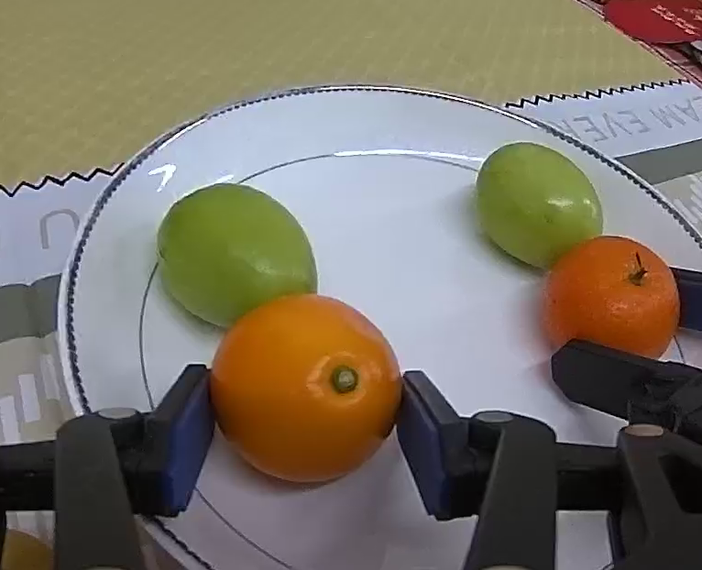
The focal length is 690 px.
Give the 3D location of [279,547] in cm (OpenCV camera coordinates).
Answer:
(-1.5, 6.0, 14.6)

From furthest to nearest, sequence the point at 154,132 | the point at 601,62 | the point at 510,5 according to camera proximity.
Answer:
the point at 510,5 → the point at 601,62 → the point at 154,132

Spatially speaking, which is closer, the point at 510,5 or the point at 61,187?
the point at 61,187

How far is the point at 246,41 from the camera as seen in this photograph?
0.328 meters

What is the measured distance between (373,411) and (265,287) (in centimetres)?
4.8

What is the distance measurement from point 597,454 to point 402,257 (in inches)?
4.98

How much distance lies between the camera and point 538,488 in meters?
0.082

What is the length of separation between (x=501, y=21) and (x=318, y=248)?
0.258 meters

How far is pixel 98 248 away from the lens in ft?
0.567

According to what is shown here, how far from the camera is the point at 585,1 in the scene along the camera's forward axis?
67.7cm

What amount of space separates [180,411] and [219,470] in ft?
0.137

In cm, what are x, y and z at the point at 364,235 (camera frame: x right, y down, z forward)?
(0.4, -1.6, 22.5)

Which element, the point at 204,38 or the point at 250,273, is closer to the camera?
the point at 250,273

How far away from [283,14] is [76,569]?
346 mm

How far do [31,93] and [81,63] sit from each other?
0.109 feet

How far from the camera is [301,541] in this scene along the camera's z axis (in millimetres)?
149

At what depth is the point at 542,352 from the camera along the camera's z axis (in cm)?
20.4

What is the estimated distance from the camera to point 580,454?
104mm

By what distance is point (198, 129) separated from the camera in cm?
21.3

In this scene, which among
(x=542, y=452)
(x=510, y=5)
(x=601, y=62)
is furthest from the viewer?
(x=510, y=5)

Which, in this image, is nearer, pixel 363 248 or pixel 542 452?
pixel 542 452

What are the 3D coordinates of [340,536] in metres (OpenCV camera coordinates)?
(-0.002, 0.059, 0.153)

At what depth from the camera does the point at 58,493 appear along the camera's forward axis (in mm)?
77
